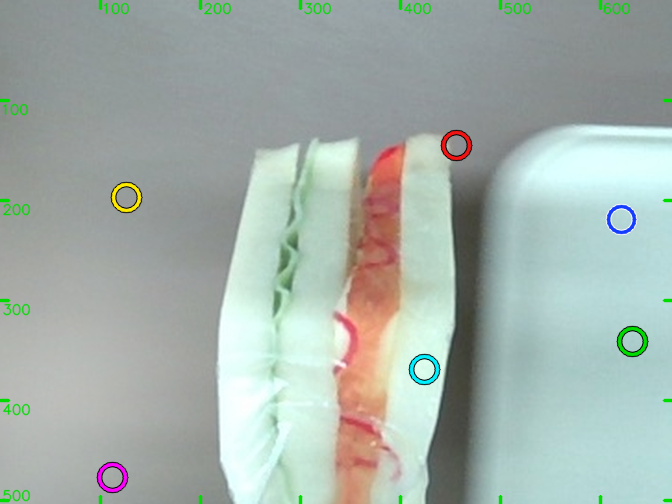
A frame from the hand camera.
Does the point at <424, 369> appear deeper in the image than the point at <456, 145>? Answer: no
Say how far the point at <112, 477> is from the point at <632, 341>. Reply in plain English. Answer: ~23.1cm
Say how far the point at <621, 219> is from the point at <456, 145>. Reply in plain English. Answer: The distance is about 7.1cm.
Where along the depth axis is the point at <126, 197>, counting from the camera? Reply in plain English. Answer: 29.1cm, roughly.
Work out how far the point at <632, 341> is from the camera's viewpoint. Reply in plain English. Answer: Roughly 28.4cm from the viewpoint.
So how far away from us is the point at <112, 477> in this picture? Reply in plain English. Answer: Depth: 31.9cm.
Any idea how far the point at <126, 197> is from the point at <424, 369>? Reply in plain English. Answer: It comes to 18.7cm.
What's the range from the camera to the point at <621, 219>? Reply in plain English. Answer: 27.4cm from the camera.
